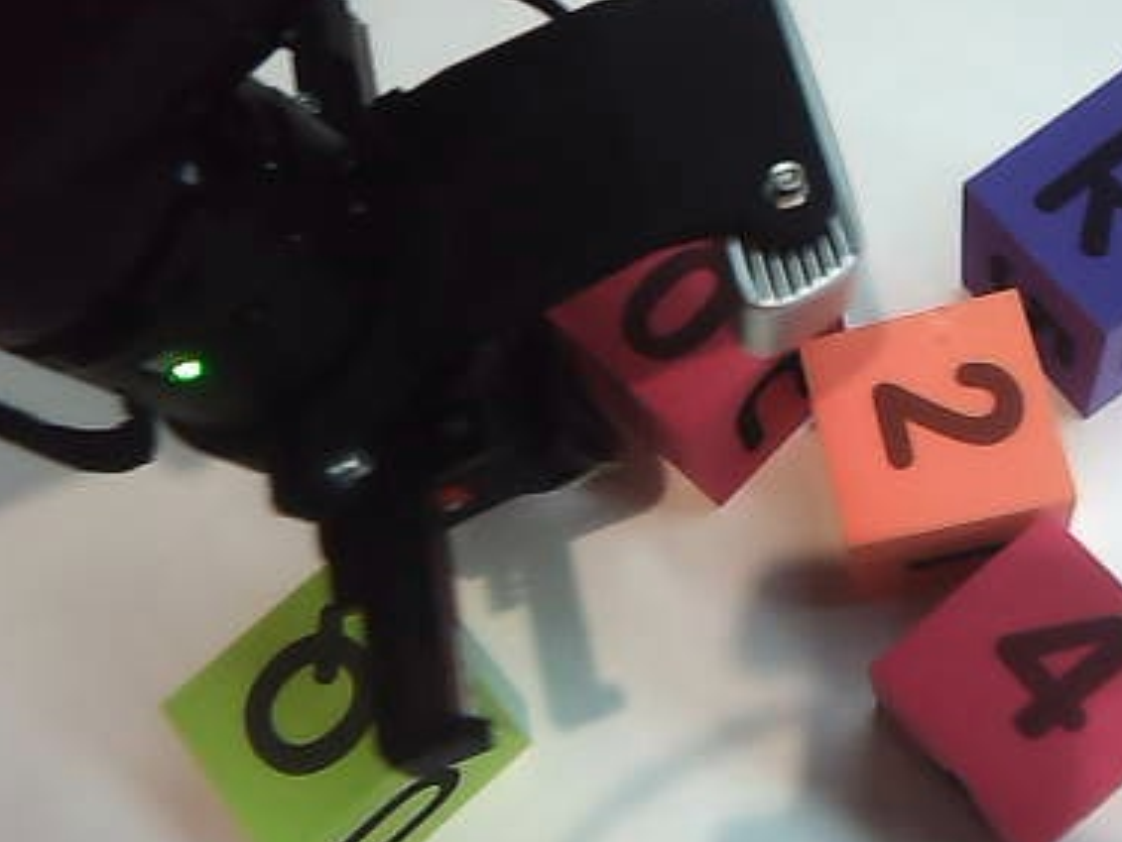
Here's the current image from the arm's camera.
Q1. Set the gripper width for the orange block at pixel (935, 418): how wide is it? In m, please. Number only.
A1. 0.049

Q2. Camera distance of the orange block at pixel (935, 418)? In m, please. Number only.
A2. 0.295

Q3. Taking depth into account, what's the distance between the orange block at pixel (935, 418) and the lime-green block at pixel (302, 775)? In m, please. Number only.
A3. 0.157

